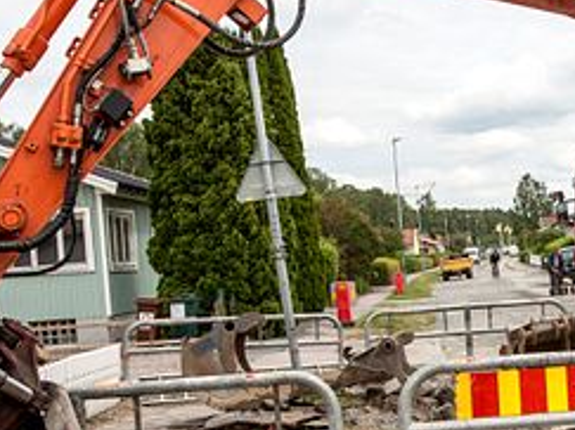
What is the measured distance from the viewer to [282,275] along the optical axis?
13.1 meters

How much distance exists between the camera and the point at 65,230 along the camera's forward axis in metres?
6.33

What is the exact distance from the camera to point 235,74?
2571 cm

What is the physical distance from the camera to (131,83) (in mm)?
6329

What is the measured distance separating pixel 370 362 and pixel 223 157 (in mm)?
13529

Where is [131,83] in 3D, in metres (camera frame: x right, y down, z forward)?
(-0.79, -0.69, 6.33)

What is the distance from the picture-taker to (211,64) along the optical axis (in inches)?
1011

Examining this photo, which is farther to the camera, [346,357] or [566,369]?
[346,357]

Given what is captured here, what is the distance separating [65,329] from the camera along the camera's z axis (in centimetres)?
2549

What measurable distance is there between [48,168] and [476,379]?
8.24 ft

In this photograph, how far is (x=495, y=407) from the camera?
6511mm

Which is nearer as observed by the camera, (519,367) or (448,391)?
(519,367)

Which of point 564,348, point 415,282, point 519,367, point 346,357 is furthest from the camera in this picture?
point 415,282

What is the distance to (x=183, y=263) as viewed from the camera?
2534 cm

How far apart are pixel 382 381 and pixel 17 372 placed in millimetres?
7043

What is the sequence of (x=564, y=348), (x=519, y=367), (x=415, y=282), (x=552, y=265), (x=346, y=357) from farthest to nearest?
(x=415, y=282)
(x=552, y=265)
(x=346, y=357)
(x=564, y=348)
(x=519, y=367)

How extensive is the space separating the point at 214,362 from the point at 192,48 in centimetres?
762

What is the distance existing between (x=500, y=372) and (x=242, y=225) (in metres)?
18.7

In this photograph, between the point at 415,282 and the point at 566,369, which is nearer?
the point at 566,369

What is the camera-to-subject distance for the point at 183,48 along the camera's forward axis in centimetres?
645

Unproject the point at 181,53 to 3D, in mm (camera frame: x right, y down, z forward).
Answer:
(-548, -862, 6408)

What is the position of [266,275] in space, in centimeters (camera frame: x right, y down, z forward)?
(-40, 126, 2522)

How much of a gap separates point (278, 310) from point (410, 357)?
8.52 m
